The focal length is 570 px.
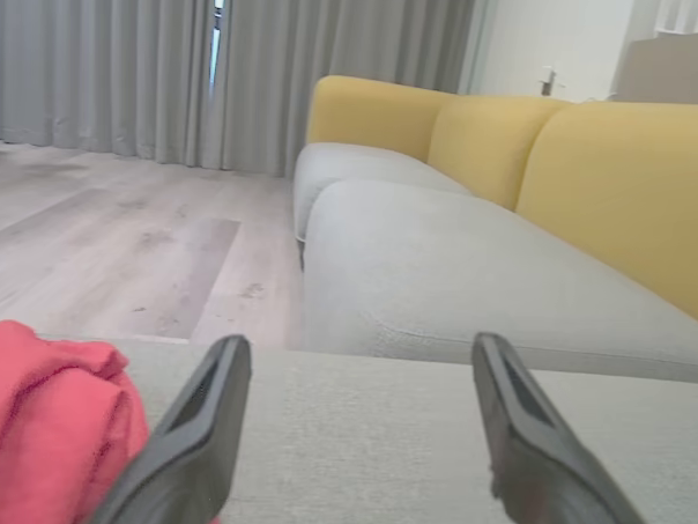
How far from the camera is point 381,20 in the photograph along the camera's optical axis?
3.52 metres

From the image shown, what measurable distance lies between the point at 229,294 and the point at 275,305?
0.443 feet

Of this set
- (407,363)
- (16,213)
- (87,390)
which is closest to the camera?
(87,390)

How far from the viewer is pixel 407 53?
3579 millimetres

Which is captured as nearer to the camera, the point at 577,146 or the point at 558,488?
the point at 558,488

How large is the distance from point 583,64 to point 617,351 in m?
1.71

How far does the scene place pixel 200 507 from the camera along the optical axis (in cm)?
7.7

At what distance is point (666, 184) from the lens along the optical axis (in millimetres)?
1050

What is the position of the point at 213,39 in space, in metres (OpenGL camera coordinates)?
(-0.800, 1.309, -3.469)

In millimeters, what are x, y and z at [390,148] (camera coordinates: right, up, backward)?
(205, 550, -2833)

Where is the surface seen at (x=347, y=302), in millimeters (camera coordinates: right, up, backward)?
(-1, -56, -762)

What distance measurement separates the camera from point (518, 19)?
278.5 centimetres

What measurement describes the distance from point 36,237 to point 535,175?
60.51 inches

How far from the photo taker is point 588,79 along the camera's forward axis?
6.615 ft

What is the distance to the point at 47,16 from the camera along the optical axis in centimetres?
333.3

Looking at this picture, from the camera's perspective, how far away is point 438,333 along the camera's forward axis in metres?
0.66

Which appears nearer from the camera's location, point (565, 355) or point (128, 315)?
point (565, 355)

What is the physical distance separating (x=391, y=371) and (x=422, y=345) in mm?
207

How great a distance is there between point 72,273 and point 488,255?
1.17 meters

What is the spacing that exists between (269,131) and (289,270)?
6.492 ft

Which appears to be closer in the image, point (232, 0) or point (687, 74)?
point (687, 74)

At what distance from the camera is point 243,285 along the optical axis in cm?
166.5

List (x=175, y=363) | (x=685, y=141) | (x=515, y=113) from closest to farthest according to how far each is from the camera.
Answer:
(x=175, y=363) < (x=685, y=141) < (x=515, y=113)
